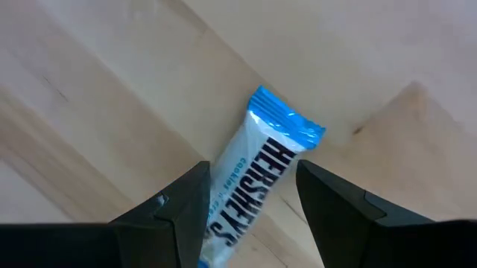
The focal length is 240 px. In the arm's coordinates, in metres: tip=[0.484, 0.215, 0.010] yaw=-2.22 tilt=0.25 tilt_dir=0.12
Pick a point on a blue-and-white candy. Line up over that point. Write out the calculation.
Blue-and-white candy: at (272, 152)
Spot straight below the gripper: (261, 173)
Gap right in the picture ≈ 0.005 m
Gap up in the picture ≈ 0.012 m
Picture right, in the arm's axes = (cos(yaw), sin(yaw)) = (cos(-2.22), sin(-2.22)) = (-0.605, -0.797)
Picture up, in the arm's axes = (-sin(yaw), cos(yaw)) = (0.797, -0.605)
Move = gap right × picture right + gap up × picture up = 0.005 × (-0.605, -0.797) + 0.012 × (0.797, -0.605) = (0.007, -0.011) m
Target = tip + move = (0.484, 0.215) + (0.007, -0.011) = (0.491, 0.204) m
Length of the move = √(0.007² + (-0.011)²) = 0.013 m
Lined up before the move (within 0.02 m)? 0.013 < 0.02, so yes
